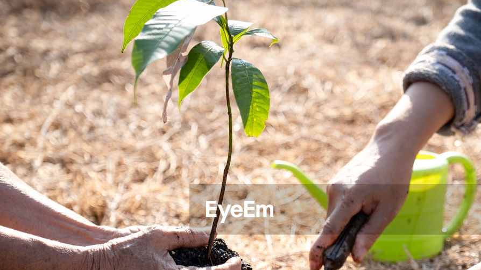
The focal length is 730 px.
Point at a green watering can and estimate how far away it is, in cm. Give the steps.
Pixel: (415, 208)
Endpoints: (273, 167), (471, 204)
Span in pixels = √((471 − 273)² + (204 − 167)²) = 201 px
Physical span ≈ 29.4 cm
Distance from the camera = focal length × physical span ÷ span in pixels = 730 × 29.4 ÷ 201 = 106.8 cm
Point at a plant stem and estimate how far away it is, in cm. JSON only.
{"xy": [229, 144], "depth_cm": 72.0}
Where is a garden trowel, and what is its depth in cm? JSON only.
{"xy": [330, 267], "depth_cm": 82.4}
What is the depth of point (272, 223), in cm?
123.6
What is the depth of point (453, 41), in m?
0.95
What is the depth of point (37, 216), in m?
0.79
